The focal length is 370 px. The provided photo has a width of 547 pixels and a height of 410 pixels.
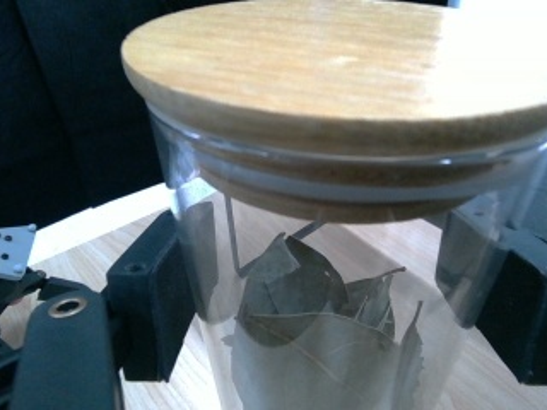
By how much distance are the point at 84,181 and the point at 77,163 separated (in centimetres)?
6.8

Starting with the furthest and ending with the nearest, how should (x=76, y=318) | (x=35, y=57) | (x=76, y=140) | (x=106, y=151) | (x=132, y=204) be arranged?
(x=132, y=204), (x=106, y=151), (x=76, y=140), (x=35, y=57), (x=76, y=318)

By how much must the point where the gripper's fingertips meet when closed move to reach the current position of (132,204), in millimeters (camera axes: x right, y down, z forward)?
(-514, -12, 1235)

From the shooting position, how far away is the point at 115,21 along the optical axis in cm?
103.0

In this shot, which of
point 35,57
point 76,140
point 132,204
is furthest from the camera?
point 132,204

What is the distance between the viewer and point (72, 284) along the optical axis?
0.371m

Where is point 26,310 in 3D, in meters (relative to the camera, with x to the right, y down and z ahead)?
(-0.242, 0.103, 0.374)

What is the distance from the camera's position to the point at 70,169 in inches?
45.27

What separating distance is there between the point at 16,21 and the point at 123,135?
15.46 inches

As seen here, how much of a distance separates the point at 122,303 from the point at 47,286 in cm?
33.9

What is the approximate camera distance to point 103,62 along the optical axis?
3.486ft

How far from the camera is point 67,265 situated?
0.427 metres

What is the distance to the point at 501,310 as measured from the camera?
0.256ft

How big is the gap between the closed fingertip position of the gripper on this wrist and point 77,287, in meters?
0.339

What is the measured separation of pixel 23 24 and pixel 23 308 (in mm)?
833

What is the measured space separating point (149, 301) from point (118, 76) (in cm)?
118.5

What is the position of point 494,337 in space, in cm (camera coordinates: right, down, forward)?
(5.0, 3.0, 8.1)

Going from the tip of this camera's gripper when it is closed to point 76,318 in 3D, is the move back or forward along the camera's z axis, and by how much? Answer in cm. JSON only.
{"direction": "back", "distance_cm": 4.6}

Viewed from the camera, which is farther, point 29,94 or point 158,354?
point 29,94

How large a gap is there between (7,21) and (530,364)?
3.794 feet

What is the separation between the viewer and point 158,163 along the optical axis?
1.328 m

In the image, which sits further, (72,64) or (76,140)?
(76,140)

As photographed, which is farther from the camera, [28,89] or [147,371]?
[28,89]

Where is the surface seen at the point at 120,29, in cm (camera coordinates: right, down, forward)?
(-42.3, -48.7, 104.8)

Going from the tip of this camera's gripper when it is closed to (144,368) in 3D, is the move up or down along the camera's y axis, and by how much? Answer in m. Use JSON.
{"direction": "down", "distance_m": 0.025}

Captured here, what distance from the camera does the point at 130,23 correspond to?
1.053 m

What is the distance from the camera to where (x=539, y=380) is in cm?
7.2
